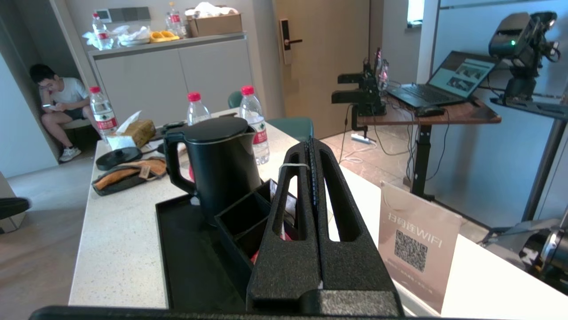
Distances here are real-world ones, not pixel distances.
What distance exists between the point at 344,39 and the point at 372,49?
35.8cm

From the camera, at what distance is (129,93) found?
188.8cm

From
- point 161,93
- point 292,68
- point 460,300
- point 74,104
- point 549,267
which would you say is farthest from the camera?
point 74,104

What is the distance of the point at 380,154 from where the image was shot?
2478mm

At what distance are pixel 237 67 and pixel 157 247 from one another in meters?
1.822

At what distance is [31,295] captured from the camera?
5.093 feet

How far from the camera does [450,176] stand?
62.57 inches

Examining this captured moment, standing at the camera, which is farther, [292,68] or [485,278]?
[292,68]

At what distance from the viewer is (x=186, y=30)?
2053mm

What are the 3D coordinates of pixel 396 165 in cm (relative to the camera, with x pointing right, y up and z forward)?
(88.0, -2.5, 228.1)

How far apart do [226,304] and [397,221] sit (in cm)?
26.4

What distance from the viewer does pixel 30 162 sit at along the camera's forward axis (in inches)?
116.88

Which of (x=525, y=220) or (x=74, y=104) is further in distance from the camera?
(x=74, y=104)

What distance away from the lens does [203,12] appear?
202.8 centimetres

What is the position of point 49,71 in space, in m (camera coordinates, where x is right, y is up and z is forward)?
(-2.438, 0.931, 2.920)

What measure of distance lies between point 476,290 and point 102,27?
7.816 ft

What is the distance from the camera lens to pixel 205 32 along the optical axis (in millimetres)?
2005

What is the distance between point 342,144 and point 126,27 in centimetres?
195.4

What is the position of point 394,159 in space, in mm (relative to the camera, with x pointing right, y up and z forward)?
(896, 18, 2370)

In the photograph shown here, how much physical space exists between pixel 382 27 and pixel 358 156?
1.330 m

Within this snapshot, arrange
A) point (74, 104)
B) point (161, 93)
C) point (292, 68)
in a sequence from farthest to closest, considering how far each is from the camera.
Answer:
1. point (74, 104)
2. point (292, 68)
3. point (161, 93)

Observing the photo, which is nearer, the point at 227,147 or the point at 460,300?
the point at 460,300

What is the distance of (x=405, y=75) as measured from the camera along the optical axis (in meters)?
3.155
